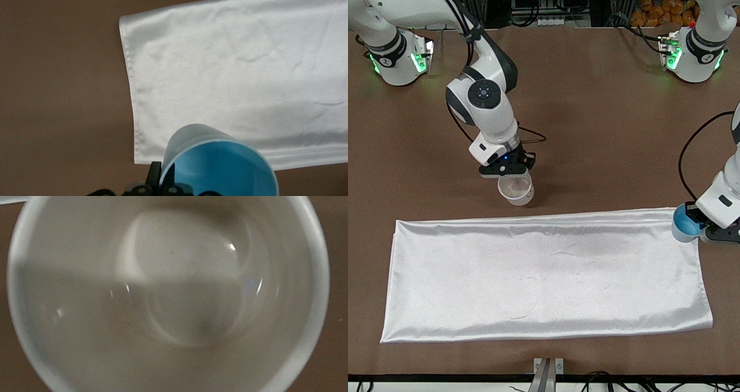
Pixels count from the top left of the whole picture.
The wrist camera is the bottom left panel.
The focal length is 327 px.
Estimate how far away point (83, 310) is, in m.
0.13
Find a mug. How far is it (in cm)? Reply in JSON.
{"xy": [172, 279], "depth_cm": 18.2}
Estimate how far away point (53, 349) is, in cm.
10.1
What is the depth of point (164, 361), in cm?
15.2
